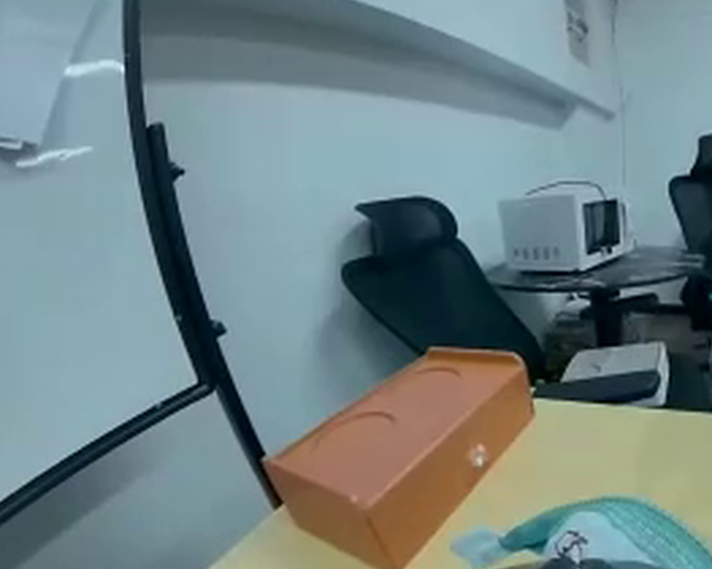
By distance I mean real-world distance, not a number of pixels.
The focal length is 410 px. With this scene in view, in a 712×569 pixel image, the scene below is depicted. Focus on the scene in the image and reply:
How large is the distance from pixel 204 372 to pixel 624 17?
10.052ft

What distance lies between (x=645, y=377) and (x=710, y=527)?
42.1cm

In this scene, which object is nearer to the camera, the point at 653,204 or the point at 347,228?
the point at 347,228

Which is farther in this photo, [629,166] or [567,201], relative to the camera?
[629,166]

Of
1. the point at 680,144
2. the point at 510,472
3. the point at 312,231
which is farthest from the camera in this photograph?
the point at 680,144

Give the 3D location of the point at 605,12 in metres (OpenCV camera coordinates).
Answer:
(1.339, -1.836, 2.118)

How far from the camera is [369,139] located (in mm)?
1142

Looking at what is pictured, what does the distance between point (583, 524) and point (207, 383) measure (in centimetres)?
53.1

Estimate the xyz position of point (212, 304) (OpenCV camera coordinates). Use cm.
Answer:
(-27.8, 3.4, 86.3)

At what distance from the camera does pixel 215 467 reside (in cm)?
80.9

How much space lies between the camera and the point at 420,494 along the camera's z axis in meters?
0.302

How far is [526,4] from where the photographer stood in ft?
4.701

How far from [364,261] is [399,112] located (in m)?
0.508

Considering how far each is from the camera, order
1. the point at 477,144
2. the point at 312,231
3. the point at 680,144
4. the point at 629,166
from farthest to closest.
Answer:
the point at 629,166, the point at 680,144, the point at 477,144, the point at 312,231

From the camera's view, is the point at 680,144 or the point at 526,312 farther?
the point at 680,144

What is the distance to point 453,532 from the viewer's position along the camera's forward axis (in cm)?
29.5

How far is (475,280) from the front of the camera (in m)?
1.174

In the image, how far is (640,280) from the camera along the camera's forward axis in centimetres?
91.6

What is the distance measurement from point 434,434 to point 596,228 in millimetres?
1061

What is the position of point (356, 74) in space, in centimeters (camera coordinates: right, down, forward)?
(-3.2, -54.6, 111.0)

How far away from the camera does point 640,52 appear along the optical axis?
211.6 cm

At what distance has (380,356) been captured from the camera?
1153mm

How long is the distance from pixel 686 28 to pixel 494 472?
9.803 ft
